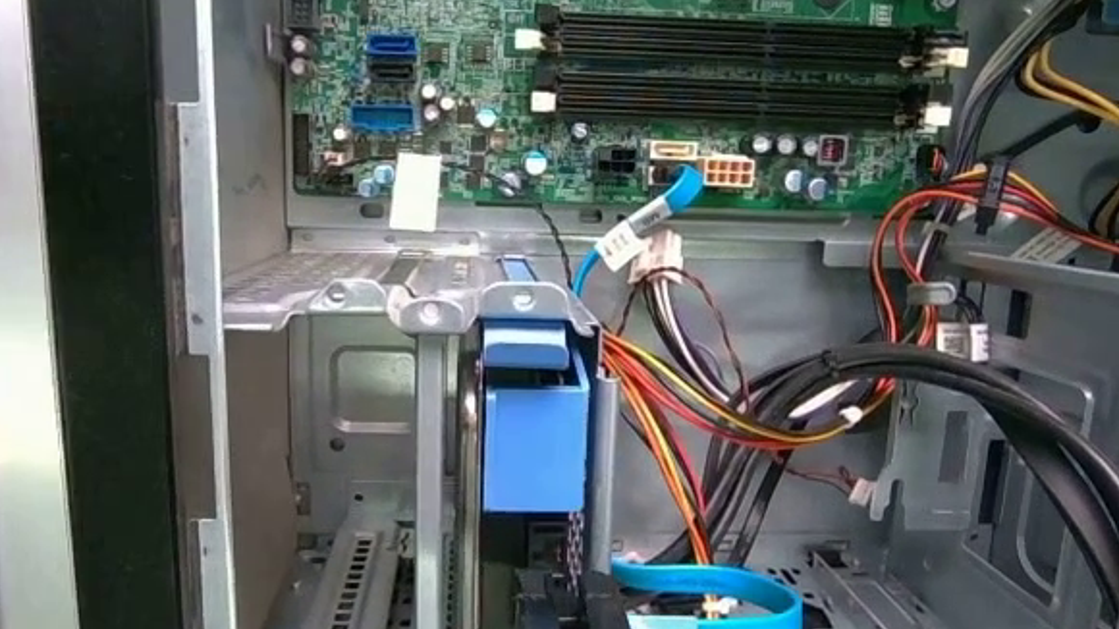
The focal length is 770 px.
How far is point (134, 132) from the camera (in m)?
0.126
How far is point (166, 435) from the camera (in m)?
0.135
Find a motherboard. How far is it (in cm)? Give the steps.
Position in the image: (575, 20)
Opposite edges: (286, 27), (955, 27)
Size in pixels = 955 - 286 = 669 px
Real size: about 24.4 cm
Distance = focal length * real size / size in pixels = 770 * 24.4 / 669 = 28.1 cm
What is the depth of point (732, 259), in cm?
30.4
